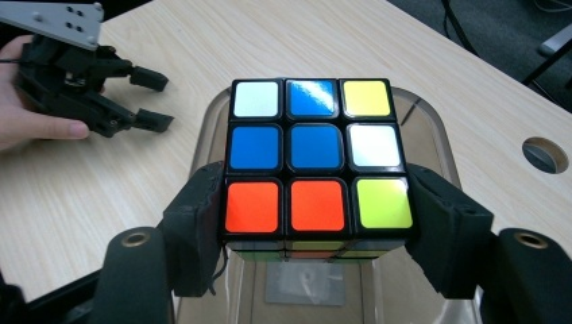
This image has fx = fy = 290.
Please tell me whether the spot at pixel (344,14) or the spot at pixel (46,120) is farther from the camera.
the spot at pixel (344,14)
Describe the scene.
Two black gripper fingers hold a scrambled puzzle cube over a see-through plastic container. At the upper left, a hand is holding another black gripper with a grey metal plate. Everything is at a light wooden table, with dark flooring visible beyond it.
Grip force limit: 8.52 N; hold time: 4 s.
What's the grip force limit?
The grip force limit is 8.52 N.
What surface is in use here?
It is a light wood-grain tabletop with a round hole in it.
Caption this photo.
A gripper holds a scrambled puzzle cube above a clear container.
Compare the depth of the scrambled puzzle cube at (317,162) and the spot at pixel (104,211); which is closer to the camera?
the scrambled puzzle cube at (317,162)
